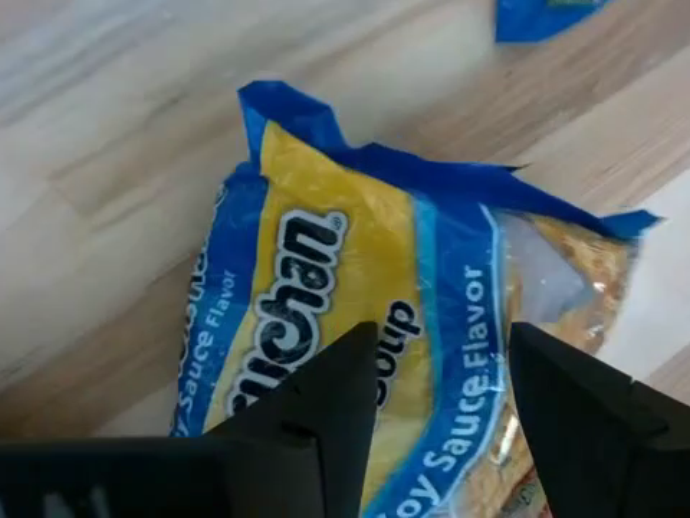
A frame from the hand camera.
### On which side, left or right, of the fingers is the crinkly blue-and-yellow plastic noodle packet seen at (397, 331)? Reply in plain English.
Relative to my fingers, the crinkly blue-and-yellow plastic noodle packet seen at (397, 331) is on my left.

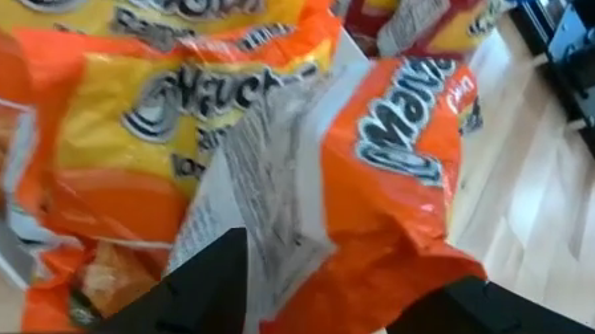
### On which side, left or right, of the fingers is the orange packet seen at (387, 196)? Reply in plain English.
Relative to my fingers, the orange packet seen at (387, 196) is on my right.

